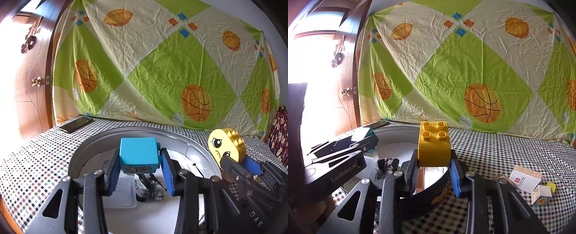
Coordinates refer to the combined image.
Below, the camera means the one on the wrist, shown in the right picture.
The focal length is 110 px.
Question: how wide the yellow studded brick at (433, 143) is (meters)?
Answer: Close to 0.03 meters.

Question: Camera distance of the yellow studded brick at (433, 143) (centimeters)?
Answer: 11 centimeters or so.

